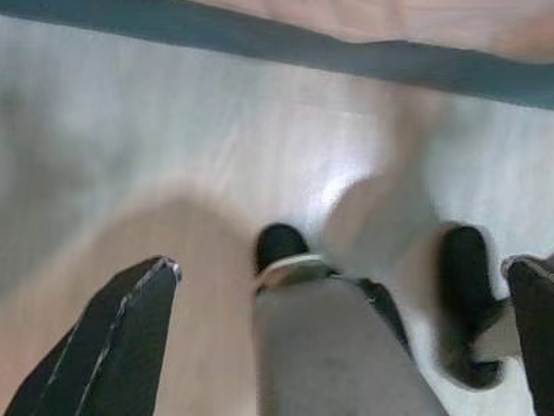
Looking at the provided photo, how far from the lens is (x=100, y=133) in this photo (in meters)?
0.612

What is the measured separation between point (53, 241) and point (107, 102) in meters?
0.163

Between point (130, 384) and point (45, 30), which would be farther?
point (45, 30)

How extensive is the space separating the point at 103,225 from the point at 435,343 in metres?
0.414

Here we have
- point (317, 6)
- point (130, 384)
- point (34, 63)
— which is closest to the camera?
point (130, 384)

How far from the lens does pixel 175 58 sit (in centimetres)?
62.0

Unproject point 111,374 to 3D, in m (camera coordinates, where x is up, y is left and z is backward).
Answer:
(-0.024, 0.023, -0.079)

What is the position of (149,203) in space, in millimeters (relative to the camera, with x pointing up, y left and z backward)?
(4, 140, -618)

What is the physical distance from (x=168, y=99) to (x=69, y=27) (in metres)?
0.128

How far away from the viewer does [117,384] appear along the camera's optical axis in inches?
3.16

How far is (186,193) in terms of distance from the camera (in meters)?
0.623

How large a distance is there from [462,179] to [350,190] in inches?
5.51

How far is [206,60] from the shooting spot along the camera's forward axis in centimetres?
62.5

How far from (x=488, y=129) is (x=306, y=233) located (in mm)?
255

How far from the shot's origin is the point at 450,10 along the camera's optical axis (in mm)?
375

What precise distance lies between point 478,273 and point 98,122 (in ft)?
1.486

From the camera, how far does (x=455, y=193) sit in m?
0.656

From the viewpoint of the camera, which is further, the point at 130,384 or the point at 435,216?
the point at 435,216

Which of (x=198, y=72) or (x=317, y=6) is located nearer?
(x=317, y=6)

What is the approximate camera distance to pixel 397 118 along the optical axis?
2.127 ft

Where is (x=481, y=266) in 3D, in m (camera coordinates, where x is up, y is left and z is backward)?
(-0.066, -0.231, -0.610)

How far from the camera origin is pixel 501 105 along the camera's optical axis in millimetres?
661

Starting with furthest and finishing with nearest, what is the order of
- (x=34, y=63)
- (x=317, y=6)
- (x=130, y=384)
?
(x=34, y=63) → (x=317, y=6) → (x=130, y=384)
